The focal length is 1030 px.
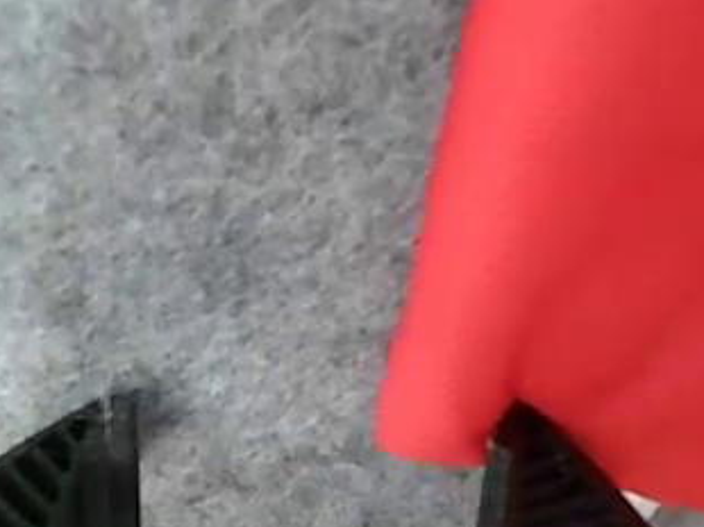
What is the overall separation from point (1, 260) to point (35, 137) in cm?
1.5

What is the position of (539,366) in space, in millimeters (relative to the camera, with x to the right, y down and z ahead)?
(20, 11, 117)

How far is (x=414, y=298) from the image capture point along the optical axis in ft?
0.385

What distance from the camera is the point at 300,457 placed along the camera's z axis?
12.6cm

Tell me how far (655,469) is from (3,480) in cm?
7.4

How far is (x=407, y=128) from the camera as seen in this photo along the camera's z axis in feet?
0.366

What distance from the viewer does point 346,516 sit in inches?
5.14

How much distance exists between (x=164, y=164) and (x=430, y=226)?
2.9cm

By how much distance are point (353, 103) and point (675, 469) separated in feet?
0.187

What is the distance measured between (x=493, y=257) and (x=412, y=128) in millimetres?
16

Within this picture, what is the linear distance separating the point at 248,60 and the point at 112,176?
19mm

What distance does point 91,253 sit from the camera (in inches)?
4.37

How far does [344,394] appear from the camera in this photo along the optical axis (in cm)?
12.3

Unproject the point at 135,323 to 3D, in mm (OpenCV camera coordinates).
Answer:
(-24, 7, 115)

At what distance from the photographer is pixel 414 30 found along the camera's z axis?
0.108 m

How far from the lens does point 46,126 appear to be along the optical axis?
10.5 cm

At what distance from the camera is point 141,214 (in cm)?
11.0

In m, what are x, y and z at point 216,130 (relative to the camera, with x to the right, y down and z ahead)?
(-0.014, -0.014, 0.108)
